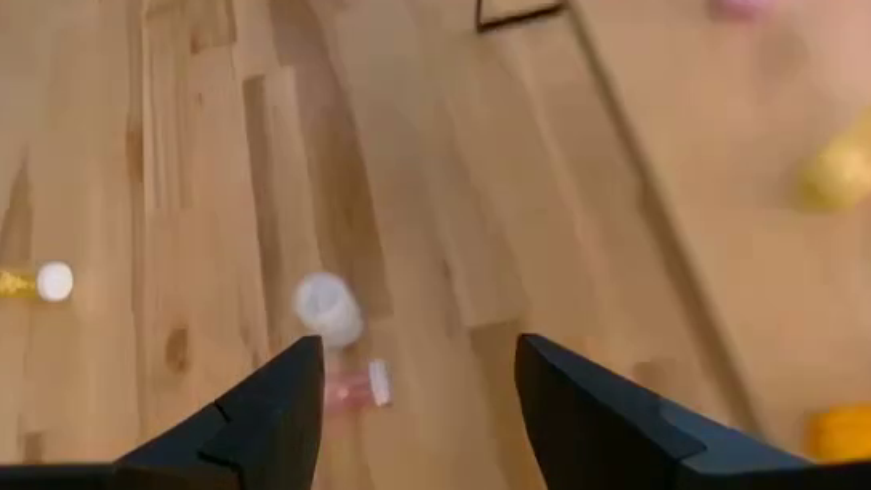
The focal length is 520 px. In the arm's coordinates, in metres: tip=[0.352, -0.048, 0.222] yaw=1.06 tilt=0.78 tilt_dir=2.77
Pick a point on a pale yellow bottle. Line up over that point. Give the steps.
Pale yellow bottle: at (842, 170)
Spot straight below the gripper: (444, 447)
Offset right in the image ≈ 0.159 m
Offset up in the image ≈ 0.087 m
Image right, in the arm's axes = (cos(yaw), sin(yaw)) = (cos(1.06), sin(1.06)) = (0.489, 0.872)
Image up, in the arm's axes = (-sin(yaw), cos(yaw)) = (-0.872, 0.489)
Move = offset right × image right + offset up × image up = 0.159 × (0.489, 0.872) + 0.087 × (-0.872, 0.489) = (0.002, 0.181) m
Goal = tip + move = (0.352, -0.048) + (0.002, 0.181) = (0.354, 0.133) m
Distance to move = √(0.002² + 0.181²) = 0.181 m
Already lined up (within 0.02 m)? 0.181 ≥ 0.02, so no
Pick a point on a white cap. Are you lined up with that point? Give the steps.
White cap: at (53, 274)
Spot straight below the gripper: (444, 447)
Offset right in the image ≈ -0.276 m
Offset up in the image ≈ 0.117 m
Image right, in the arm's axes = (cos(yaw), sin(yaw)) = (cos(1.06), sin(1.06)) = (0.489, 0.872)
Image up, in the arm's axes = (-sin(yaw), cos(yaw)) = (-0.872, 0.489)
Move = offset right × image right + offset up × image up = -0.276 × (0.489, 0.872) + 0.117 × (-0.872, 0.489) = (-0.237, -0.183) m
Goal = tip + move = (0.352, -0.048) + (-0.237, -0.183) = (0.115, -0.231) m
Distance to move = √((-0.237)² + (-0.183)²) = 0.299 m
Lined up (within 0.02 m)? 0.299 ≥ 0.02, so no
